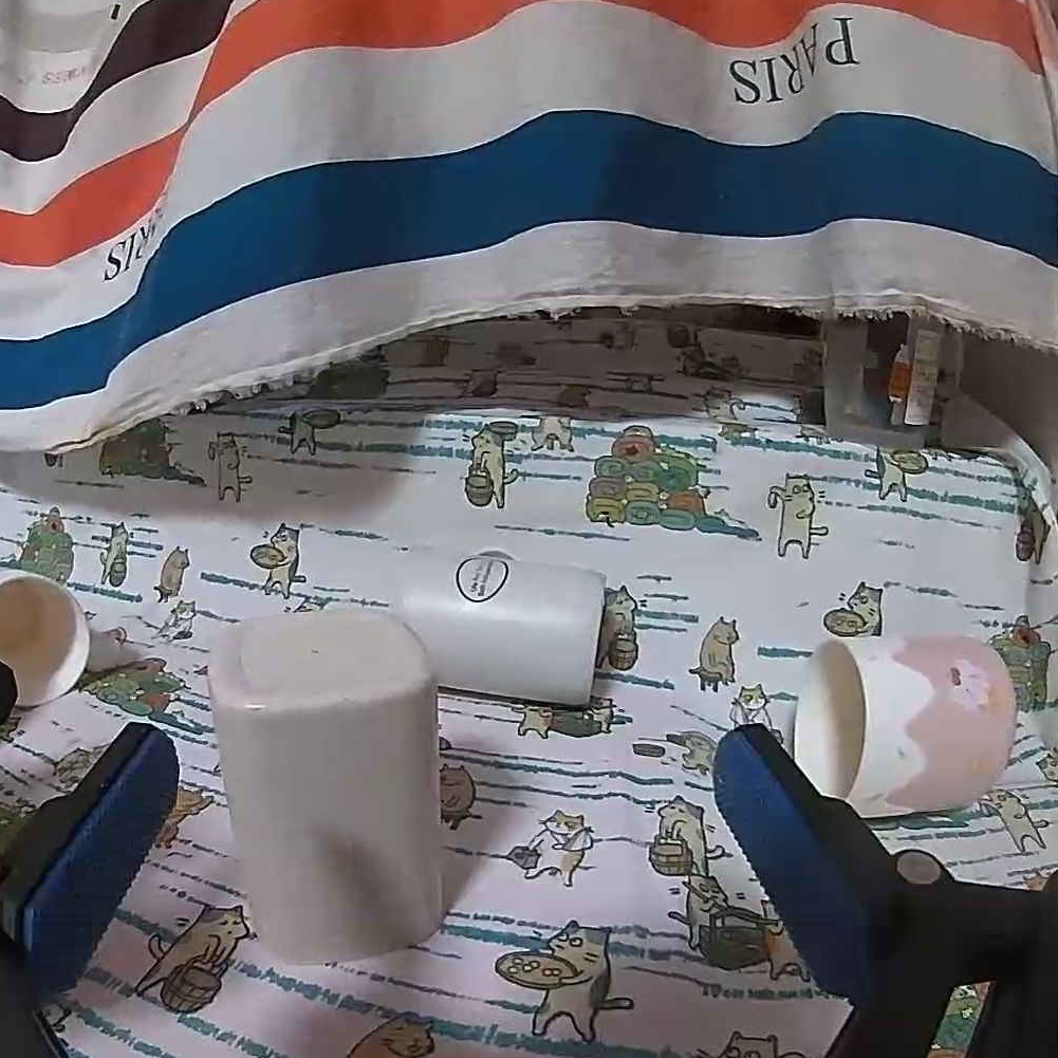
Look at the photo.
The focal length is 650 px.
Judging by the photo, is the white cup seen at (502, 626) more to the left or more to the right than the paper cup seen at (902, 725)? left
The paper cup seen at (902, 725) is the target. Does the white cup seen at (502, 626) need to go farther from the camera or closer to it to reach it? Answer with one word. closer
Is the white cup seen at (502, 626) more than 100 millimeters wide? Yes or no? no
